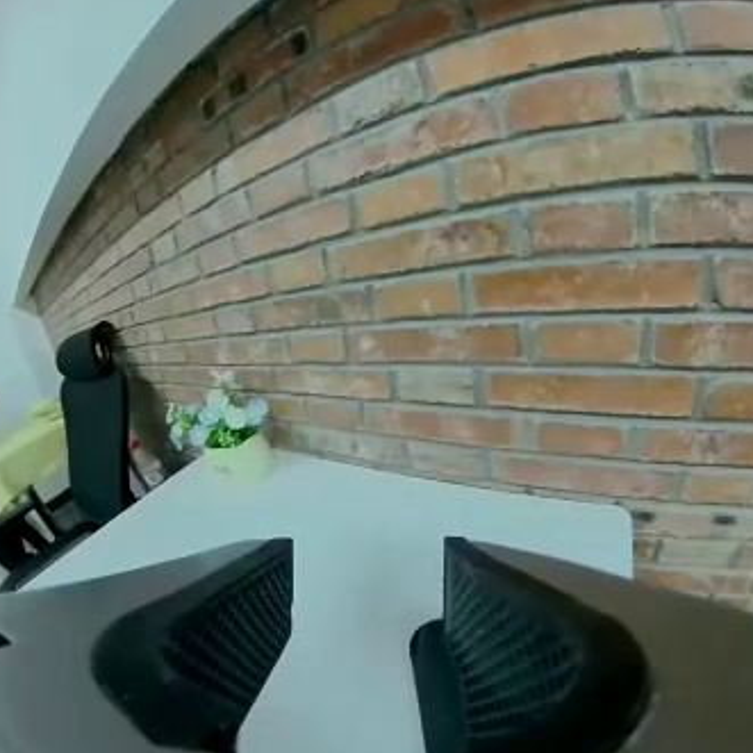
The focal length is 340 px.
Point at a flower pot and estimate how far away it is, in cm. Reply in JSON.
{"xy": [244, 462], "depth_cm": 59.6}
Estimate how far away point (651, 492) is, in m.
0.336
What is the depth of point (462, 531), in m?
0.411
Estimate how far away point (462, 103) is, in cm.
28.7
